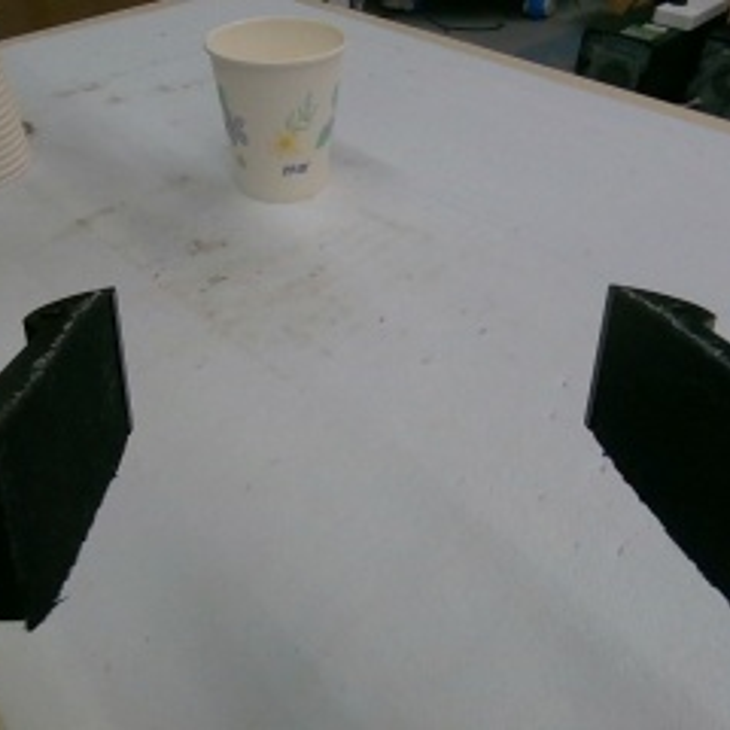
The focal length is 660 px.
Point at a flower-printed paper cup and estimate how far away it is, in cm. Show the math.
Pixel: (281, 77)
Opposite edges: (223, 111), (333, 111)
Size in pixels = 333 - 223 = 110 px
Physical size ≈ 5.8 cm
Distance = focal length * physical size / size in pixels = 660 * 5.8 / 110 = 34.8 cm
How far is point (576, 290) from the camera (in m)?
0.311
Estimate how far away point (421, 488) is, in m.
0.231
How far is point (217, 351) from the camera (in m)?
0.284
